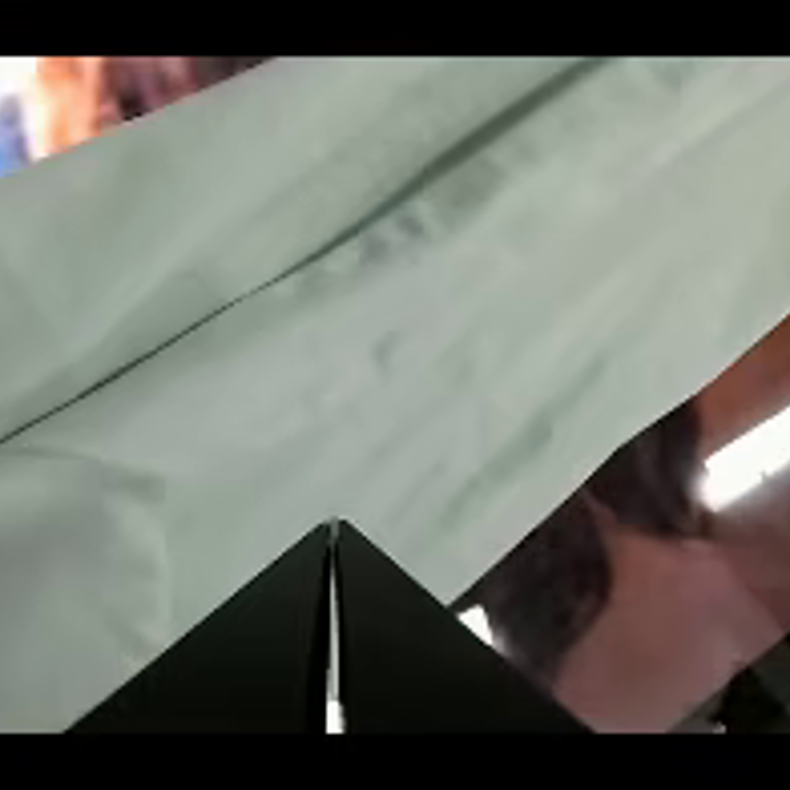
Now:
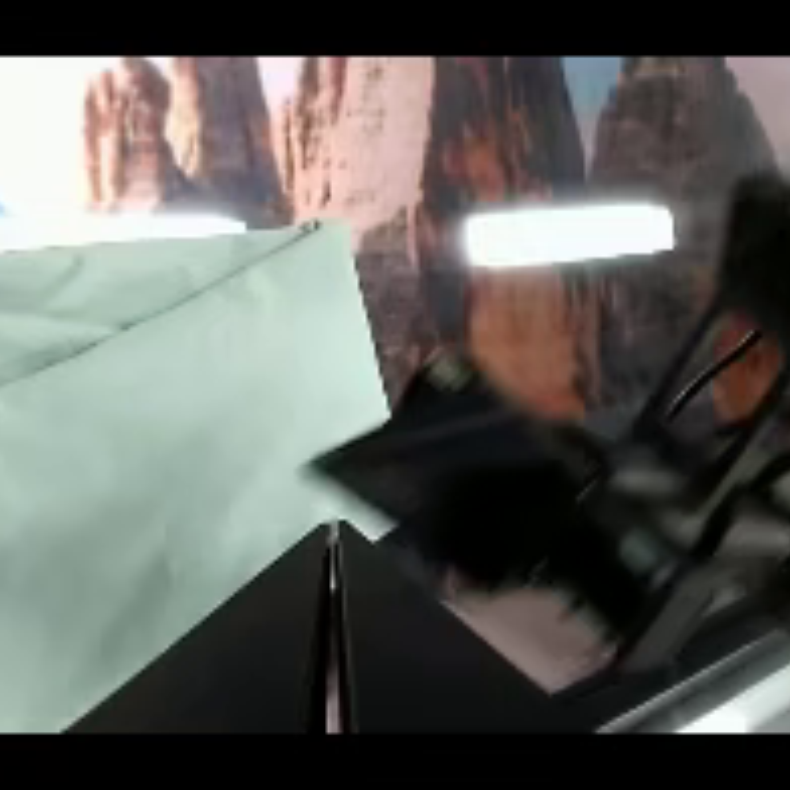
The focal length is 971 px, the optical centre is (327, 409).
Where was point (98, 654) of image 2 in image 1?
out of view
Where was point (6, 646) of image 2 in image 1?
out of view
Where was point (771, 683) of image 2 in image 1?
out of view
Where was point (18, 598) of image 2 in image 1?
out of view
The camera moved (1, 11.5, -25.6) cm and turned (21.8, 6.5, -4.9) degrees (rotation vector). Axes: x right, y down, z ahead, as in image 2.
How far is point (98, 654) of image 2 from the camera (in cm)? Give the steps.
Same point in image 1: out of view, so can't triangulate
Estimated depth ≈ 44.8 cm
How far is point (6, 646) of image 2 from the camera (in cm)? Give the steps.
Same point in image 1: out of view, so can't triangulate
Estimated depth ≈ 42.2 cm
